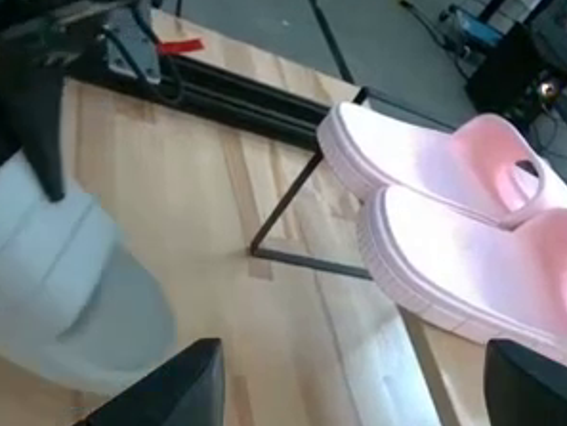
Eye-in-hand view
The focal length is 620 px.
Of point (x=146, y=151) and point (x=52, y=86), the one with the larger depth is point (x=146, y=151).
Compared with point (x=105, y=306), point (x=210, y=199) is farther from the lens by 22.5cm.
Point (x=52, y=377) appears at a camera distance of 32.1cm.
By my estimate, point (x=296, y=287) is 53.7cm from the camera.
The distance from point (x=52, y=86) to point (x=138, y=174) is 24.4cm.
The distance between the lens and point (x=138, y=174) is 53.9cm.
